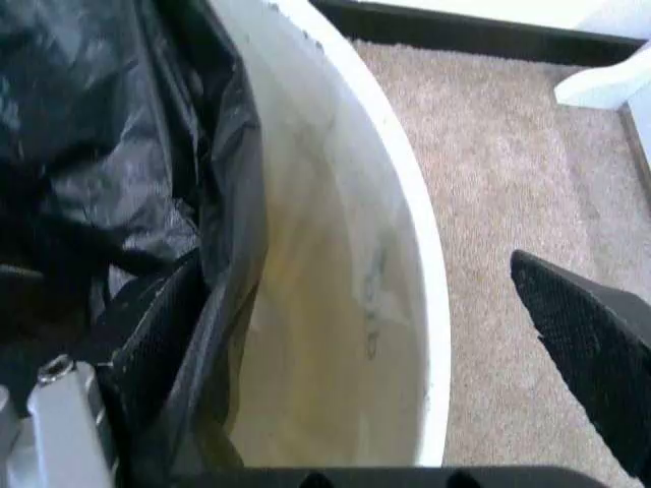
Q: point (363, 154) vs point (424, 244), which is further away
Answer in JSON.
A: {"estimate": "point (363, 154)"}
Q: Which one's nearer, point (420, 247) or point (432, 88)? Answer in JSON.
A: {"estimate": "point (420, 247)"}
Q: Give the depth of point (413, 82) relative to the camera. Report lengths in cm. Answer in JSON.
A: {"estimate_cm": 52.9}
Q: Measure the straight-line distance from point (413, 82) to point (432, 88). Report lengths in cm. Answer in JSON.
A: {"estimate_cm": 3.4}
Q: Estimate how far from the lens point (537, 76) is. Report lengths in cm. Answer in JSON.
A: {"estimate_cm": 59.9}
